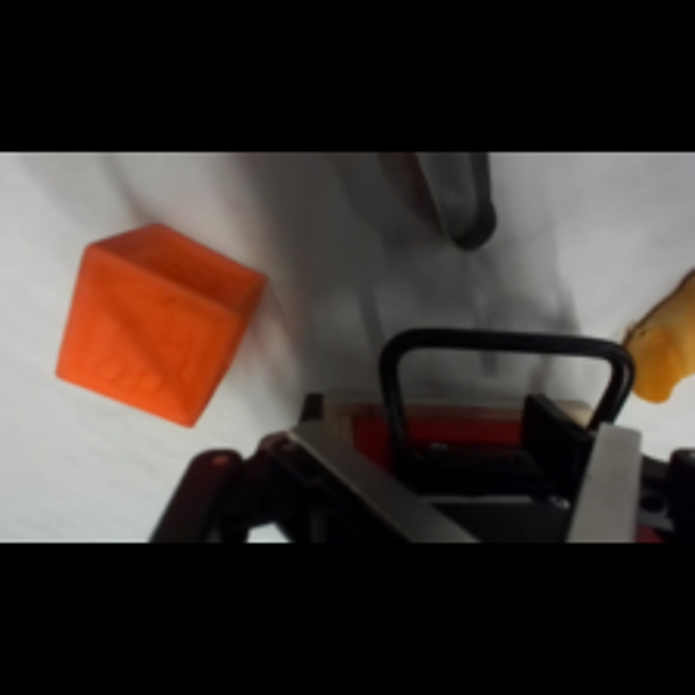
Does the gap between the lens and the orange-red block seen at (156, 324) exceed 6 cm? yes
